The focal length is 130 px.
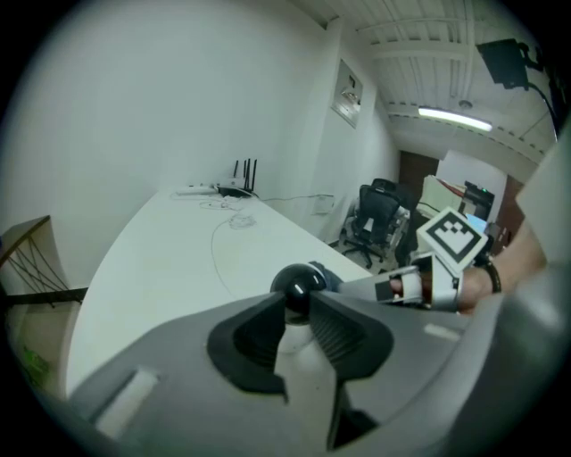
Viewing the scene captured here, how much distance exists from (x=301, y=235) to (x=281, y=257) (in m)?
0.150

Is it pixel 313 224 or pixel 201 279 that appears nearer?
pixel 201 279

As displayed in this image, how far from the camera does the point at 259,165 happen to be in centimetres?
97.7

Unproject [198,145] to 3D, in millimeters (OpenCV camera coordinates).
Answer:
(-579, -513, 662)

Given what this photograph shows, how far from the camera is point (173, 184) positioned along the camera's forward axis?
666 mm

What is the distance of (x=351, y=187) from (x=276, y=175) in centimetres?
99.2

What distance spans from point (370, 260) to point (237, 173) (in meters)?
1.803

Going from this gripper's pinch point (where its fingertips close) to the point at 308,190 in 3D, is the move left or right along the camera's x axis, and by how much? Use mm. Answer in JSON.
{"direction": "right", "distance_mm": 138}

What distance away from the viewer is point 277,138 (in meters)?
0.953

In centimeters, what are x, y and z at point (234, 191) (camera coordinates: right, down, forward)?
(-32.2, -20.2, 70.9)

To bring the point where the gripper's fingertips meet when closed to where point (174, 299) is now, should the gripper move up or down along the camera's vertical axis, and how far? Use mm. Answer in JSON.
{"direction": "down", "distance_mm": 62}

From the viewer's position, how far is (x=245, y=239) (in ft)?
1.206

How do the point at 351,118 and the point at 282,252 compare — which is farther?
the point at 351,118

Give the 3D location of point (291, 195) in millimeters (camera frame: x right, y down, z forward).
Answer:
(-1, -295, 1244)

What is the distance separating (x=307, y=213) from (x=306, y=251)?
35.61 inches

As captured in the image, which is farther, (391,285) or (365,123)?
(365,123)

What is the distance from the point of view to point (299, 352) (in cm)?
13.7

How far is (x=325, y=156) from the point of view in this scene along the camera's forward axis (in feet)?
3.530

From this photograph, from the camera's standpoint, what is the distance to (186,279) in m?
0.200

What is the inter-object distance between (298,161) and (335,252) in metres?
1.001

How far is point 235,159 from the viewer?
0.852 metres

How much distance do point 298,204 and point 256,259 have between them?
3.134 feet

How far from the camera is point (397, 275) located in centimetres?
11.4

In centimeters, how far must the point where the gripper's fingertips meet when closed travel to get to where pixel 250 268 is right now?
19.0

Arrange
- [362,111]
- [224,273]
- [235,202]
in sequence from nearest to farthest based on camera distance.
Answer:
[224,273], [235,202], [362,111]

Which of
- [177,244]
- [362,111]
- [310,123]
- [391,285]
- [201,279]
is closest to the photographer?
[391,285]

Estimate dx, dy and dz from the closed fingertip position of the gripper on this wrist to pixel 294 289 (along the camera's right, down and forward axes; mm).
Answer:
(-5, 4, 6)
